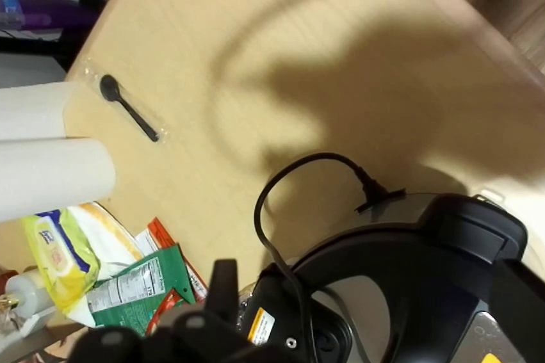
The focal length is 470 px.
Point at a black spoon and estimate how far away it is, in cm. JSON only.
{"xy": [129, 108], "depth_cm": 73.7}
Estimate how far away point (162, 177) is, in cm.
74.5
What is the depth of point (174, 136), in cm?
72.0
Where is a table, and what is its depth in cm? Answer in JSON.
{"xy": [350, 102], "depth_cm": 60.4}
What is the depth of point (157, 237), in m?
0.771
